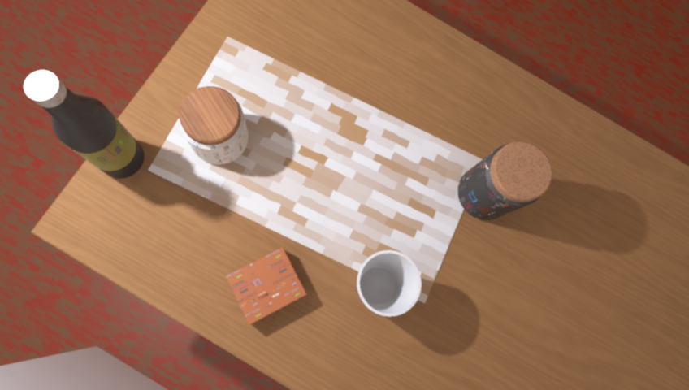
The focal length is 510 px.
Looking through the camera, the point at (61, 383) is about 88.7 cm away.
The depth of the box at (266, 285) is 64.7 cm.
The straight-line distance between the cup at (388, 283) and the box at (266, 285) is 16.5 cm.
